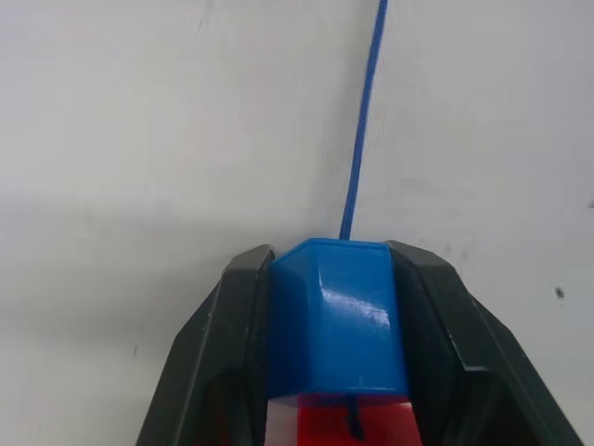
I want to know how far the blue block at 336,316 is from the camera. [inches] I'd estimate 2.8 inches.
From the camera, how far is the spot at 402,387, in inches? Estimated at 2.7 inches.
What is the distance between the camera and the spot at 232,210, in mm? 102 millimeters or so.
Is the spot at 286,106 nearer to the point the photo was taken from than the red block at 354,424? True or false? False
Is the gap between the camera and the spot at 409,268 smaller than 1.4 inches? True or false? False
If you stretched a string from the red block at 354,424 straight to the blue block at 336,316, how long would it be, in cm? My estimate is 2.8 centimeters.
